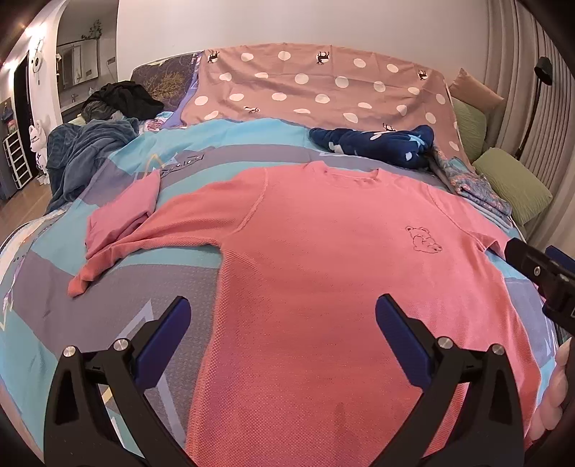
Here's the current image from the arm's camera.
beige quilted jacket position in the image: No beige quilted jacket in view.
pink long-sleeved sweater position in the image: (x=323, y=259)
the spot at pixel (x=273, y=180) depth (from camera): 33cm.
